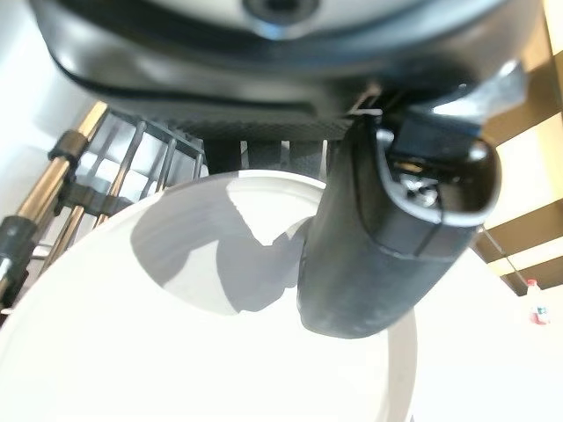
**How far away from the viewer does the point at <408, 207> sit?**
~4.6 cm

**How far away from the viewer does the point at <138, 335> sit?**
~10.9 cm

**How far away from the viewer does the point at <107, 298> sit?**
~10.3 cm

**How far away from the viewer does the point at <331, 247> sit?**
~6.1 cm

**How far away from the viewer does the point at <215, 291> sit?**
~12.1 cm

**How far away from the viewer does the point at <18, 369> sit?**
~8.5 cm

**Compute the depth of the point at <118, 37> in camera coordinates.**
~4.3 cm

